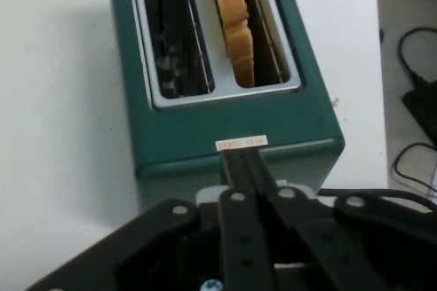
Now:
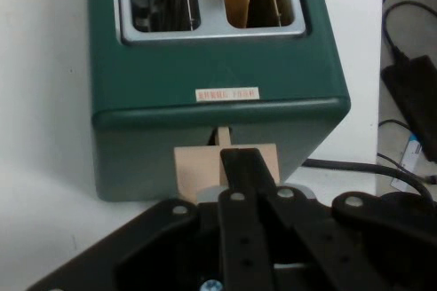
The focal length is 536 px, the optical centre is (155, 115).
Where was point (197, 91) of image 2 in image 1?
[217, 143]
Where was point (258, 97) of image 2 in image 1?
[266, 143]
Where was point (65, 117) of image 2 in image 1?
[109, 170]
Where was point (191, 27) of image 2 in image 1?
[208, 90]
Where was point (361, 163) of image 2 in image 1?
[374, 189]
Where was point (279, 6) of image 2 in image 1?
[279, 65]
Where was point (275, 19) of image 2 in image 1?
[277, 76]
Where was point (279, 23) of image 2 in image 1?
[280, 79]
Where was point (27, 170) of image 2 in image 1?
[80, 219]
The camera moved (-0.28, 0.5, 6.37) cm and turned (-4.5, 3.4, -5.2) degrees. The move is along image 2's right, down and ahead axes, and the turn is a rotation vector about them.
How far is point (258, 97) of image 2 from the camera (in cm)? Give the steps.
In image 1: (266, 143)
Lens distortion: small
Without the rotation = (266, 143) rotated by (4.5, -3.4, 5.2) degrees = (232, 109)
Parallax in x = 232 - 258 = -26 px
Pixels from centre = 232 - 155 = 77 px
Depth = (focal length * move right - pixels from centre * move ahead) / parallax = (536 * (-0.28) - 77 * 6.37) / (-26) = (-150.08 - 490.49) / (-26) = -640.57 / (-26) = 24.6 cm
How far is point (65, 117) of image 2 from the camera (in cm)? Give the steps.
In image 1: (109, 170)
Lens distortion: small
Without the rotation = (109, 170) rotated by (4.5, -3.4, 5.2) degrees = (74, 122)
Parallax in x = 74 - 65 = 9 px, too small to triangulate
Depth by eye: about 41.2 cm
